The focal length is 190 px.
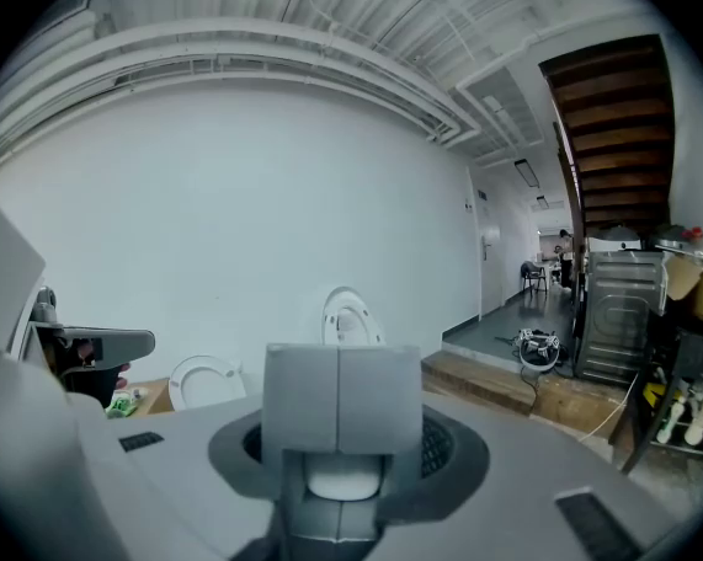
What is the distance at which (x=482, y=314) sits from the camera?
7.477 ft

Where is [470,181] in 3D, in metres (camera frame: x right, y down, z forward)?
(1.661, -1.417, 2.209)

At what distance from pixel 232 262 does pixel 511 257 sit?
430.7cm

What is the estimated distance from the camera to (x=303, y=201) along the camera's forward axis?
43.69 inches

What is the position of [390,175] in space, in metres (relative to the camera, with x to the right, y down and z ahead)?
(0.329, -0.896, 1.463)

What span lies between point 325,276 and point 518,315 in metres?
2.76

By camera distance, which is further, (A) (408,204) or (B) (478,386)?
(A) (408,204)

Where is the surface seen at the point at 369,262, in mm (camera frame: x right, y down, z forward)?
(133, -130, 1344)

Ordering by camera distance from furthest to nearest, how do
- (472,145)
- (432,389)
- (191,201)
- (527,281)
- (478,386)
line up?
1. (527,281)
2. (472,145)
3. (432,389)
4. (478,386)
5. (191,201)

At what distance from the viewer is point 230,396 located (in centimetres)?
67.5

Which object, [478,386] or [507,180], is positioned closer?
[478,386]

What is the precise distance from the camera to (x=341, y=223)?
4.055 ft

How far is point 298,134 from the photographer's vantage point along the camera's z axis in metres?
1.08

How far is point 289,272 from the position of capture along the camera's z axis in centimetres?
106.8

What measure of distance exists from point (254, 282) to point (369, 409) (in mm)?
1056

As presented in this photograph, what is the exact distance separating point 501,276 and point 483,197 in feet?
4.42

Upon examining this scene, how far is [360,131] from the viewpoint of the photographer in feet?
4.35

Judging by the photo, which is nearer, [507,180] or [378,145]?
[378,145]

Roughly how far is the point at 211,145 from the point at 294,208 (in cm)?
65.8

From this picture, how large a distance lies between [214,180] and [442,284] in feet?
6.64

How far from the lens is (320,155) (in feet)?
3.81

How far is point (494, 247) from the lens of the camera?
251.5 cm

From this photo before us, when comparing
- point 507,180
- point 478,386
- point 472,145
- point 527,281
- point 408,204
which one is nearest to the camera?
point 478,386
